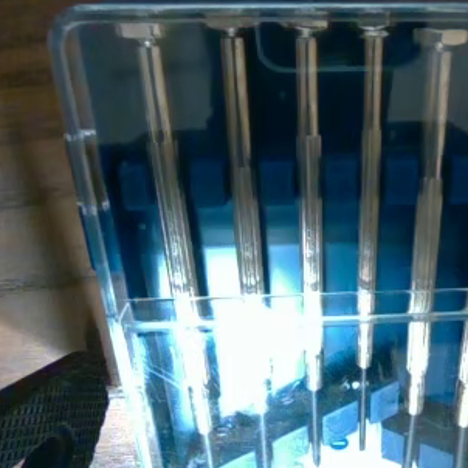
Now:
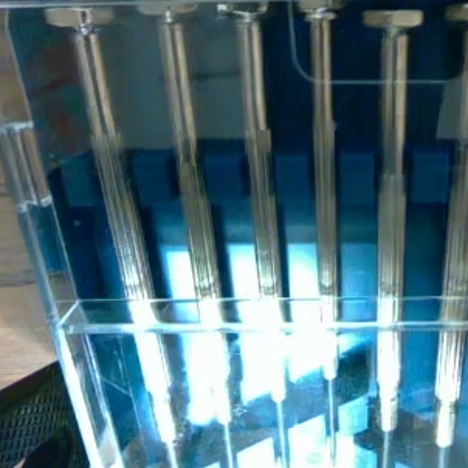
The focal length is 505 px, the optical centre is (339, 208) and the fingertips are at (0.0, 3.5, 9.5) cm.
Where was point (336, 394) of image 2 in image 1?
[368, 382]
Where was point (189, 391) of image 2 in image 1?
[220, 385]
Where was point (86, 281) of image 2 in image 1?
[130, 282]
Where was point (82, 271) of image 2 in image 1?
[128, 273]
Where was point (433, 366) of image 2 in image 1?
[457, 353]
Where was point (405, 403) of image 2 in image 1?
[429, 389]
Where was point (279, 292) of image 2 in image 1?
[320, 287]
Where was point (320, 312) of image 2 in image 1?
[357, 305]
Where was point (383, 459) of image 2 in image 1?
[408, 442]
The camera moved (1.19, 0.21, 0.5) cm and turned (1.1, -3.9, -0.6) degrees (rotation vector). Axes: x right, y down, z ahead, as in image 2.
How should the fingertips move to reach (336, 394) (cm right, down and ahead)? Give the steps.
In image 1: (368, 382)
Lens distortion: small
Corrected for the turn = (368, 382) rotated by (-1.1, 3.9, 0.6) degrees = (401, 395)
Shift in x = 401 - 336 = 65 px
Pixels from centre = 401 - 339 = 62 px
Depth = (focal length * move right - pixels from centre * move ahead) / shift = (505 * 1.19 - 62 * 0.5) / 65 = (600.95 - 31) / 65 = 569.95 / 65 = 8.8 cm
Right of the camera = (x - centre x) * depth / focal length = (336 - 339) * 8.8 / 505 = -0.1 cm
Down from the camera = (y - centre y) * depth / focal length = (394 - 208) * 8.8 / 505 = 3.2 cm
Offset = (right, down, depth) - fingertips = (-0.1, 3.2, 8.8) - (0.0, 3.5, 9.5) = (-0.1, -0.3, -0.7) cm
Between the fingers? yes
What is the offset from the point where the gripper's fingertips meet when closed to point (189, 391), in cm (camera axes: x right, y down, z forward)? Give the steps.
In image 1: (220, 385)
Lens distortion: small
Corrected for the turn = (220, 385) rotated by (-1.1, 3.9, 0.6) degrees = (253, 392)
Shift in x = 253 - 189 = 64 px
Pixels from centre = 253 - 339 = -86 px
Depth = (focal length * move right - pixels from centre * move ahead) / shift = (505 * 1.19 - (-86) * 0.5) / 64 = (600.95 - (-43)) / 64 = 643.95 / 64 = 10.1 cm
Right of the camera = (x - centre x) * depth / focal length = (189 - 339) * 10.1 / 505 = -3.0 cm
Down from the camera = (y - centre y) * depth / focal length = (391 - 208) * 10.1 / 505 = 3.7 cm
Offset = (right, down, depth) - fingertips = (-3.0, 3.7, 10.1) - (0.0, 3.5, 9.5) = (-3.0, 0.2, 0.6) cm
Between the fingers? maybe
